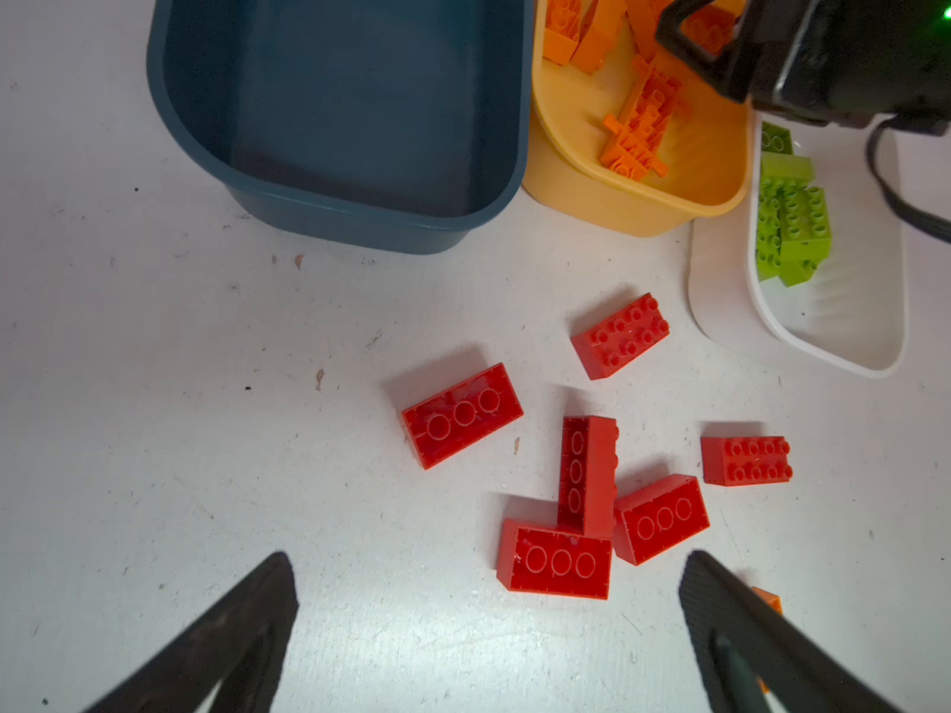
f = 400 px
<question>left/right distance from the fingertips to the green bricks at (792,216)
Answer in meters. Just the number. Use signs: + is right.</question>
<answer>+0.255</answer>
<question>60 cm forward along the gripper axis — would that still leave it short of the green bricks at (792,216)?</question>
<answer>No</answer>
